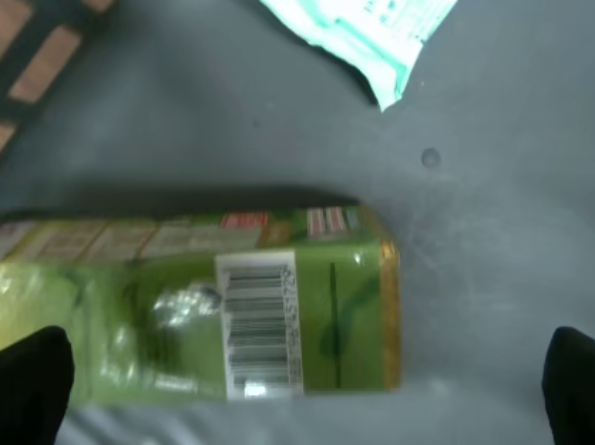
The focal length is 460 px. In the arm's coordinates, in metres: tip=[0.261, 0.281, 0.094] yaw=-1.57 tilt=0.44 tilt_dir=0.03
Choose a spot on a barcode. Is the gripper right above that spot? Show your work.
Barcode: pixel (256, 275)
Spot straight below the gripper: (297, 325)
Error right in the picture ≈ -0.010 m
Error up in the picture ≈ 0.013 m
Picture right, in the arm's axes = (cos(yaw), sin(yaw)) = (cos(-1.57), sin(-1.57)) = (0.001, -1.000)
Picture up, in the arm's axes = (-sin(yaw), cos(yaw)) = (1.000, 0.001)
Move = error right * picture right + error up * picture up = -0.010 * (0.001, -1.000) + 0.013 * (1.000, 0.001) = (0.013, 0.010) m
Goal = tip + move = (0.261, 0.281) + (0.013, 0.010) = (0.274, 0.291) m
Length of the move = sqrt(0.013^2 + 0.010^2) = 0.016 m
Lined up (within 0.02 m)? 0.016 < 0.02, so yes
